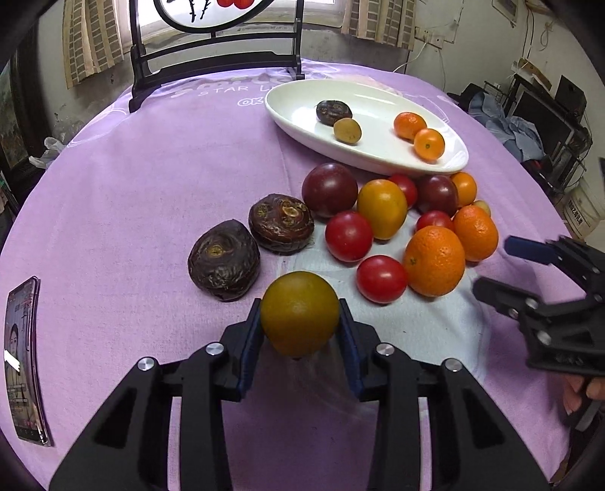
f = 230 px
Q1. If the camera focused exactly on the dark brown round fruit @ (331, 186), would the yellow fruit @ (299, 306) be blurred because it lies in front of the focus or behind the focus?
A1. in front of the focus

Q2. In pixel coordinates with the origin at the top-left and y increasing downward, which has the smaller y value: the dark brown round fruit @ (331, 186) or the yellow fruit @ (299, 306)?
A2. the dark brown round fruit

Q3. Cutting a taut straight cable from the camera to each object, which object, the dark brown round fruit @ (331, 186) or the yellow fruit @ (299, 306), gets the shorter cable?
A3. the yellow fruit

